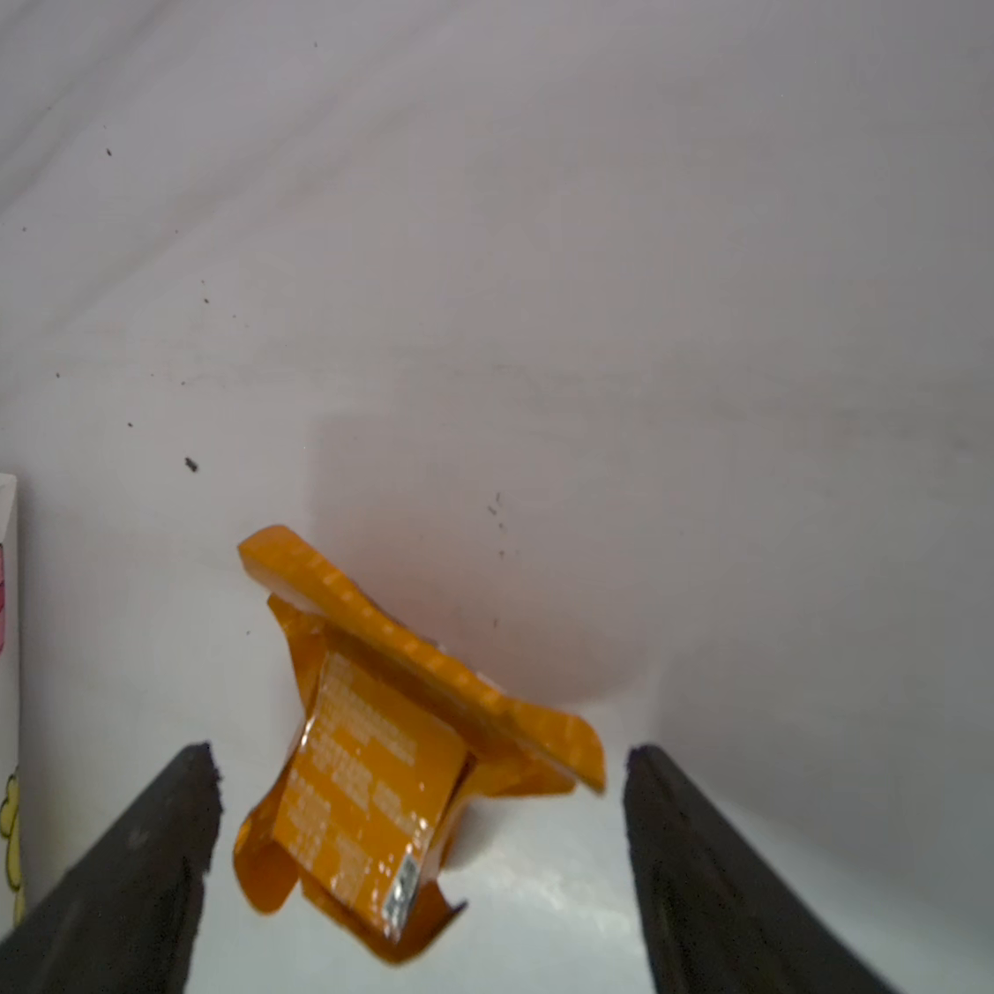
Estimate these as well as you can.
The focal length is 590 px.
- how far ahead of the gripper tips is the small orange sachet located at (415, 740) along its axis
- 0.8 centimeters
